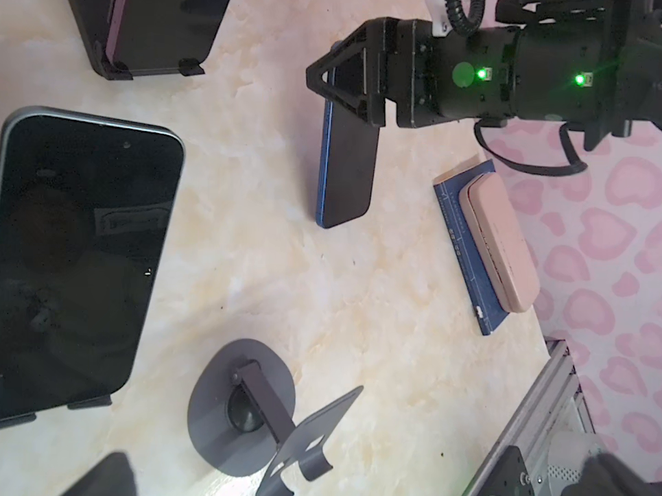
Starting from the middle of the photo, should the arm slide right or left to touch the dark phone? left
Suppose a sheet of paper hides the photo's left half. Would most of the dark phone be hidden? yes
